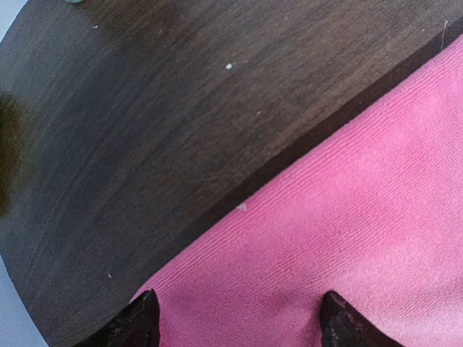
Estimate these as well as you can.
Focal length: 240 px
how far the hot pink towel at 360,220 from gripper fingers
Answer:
around 6.1 cm
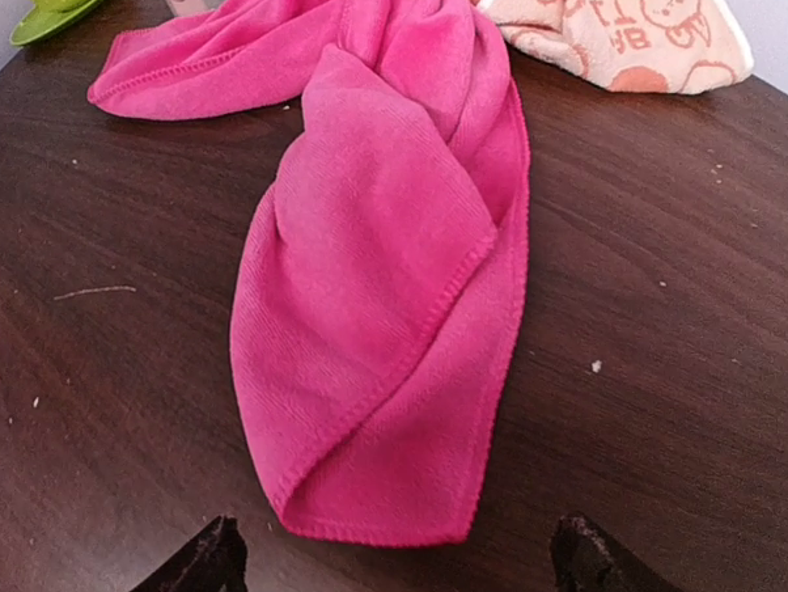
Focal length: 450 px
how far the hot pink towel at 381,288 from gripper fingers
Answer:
around 8.8 cm
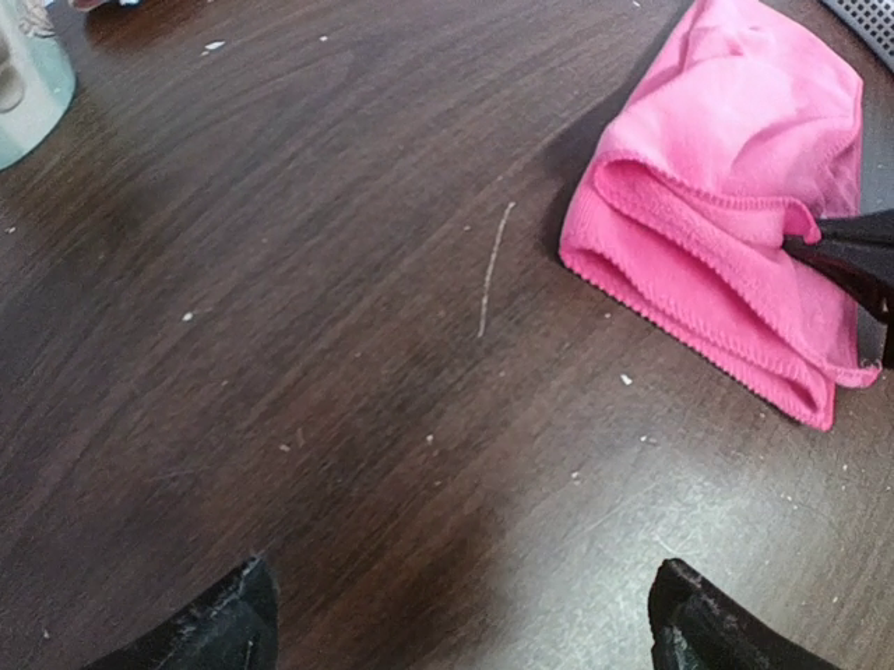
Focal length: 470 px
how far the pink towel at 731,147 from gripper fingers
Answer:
around 21.5 cm
